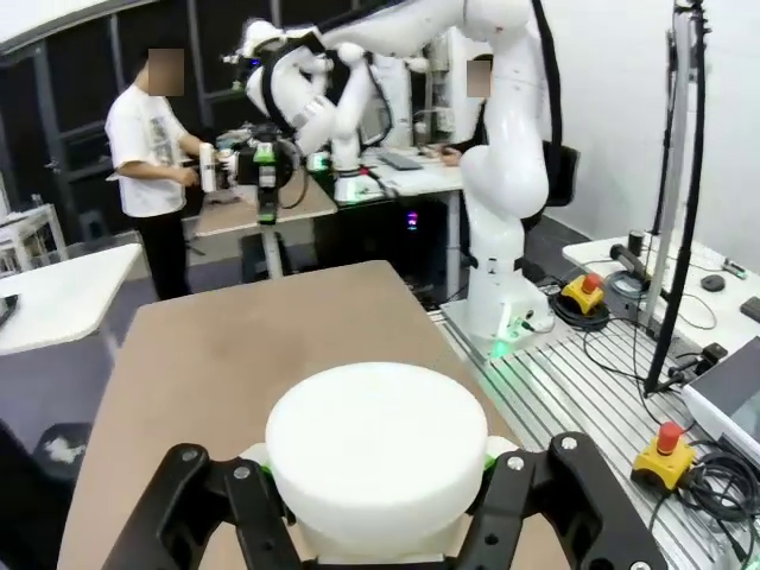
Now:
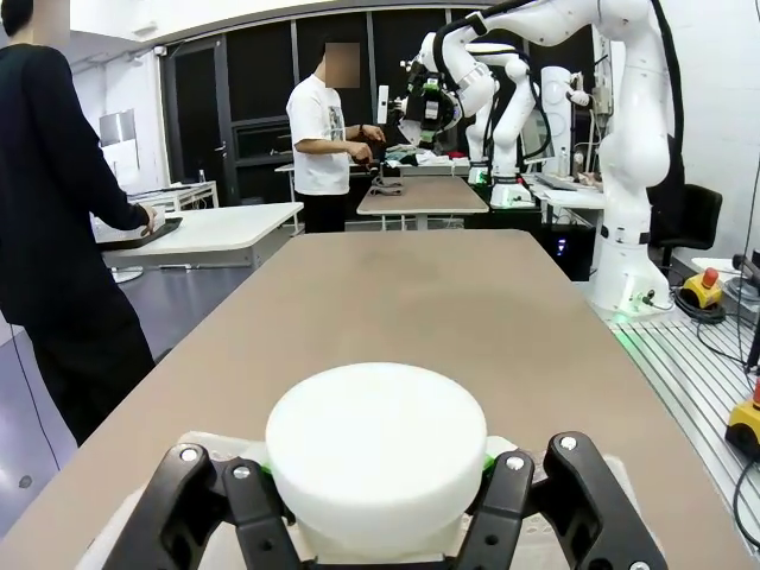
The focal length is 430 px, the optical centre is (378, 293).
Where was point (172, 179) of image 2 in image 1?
[8, 208]
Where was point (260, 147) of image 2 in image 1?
[90, 156]
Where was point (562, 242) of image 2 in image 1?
[413, 217]
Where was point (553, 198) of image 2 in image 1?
[402, 185]
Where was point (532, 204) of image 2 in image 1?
[380, 194]
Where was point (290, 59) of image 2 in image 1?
[112, 58]
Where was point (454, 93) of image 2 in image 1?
[290, 138]
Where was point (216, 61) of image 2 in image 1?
[37, 70]
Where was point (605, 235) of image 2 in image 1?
[474, 264]
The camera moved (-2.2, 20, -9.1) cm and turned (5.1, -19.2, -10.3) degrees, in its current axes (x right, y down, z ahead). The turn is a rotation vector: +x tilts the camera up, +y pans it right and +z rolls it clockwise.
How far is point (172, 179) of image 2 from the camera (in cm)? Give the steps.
Same point in image 1: (8, 208)
Lens distortion: too large to triangulate
Depth by eye ≈ 495.2 cm
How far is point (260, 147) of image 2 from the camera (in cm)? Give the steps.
Same point in image 1: (90, 156)
Lens distortion: too large to triangulate
Depth by eye ≈ 475.3 cm
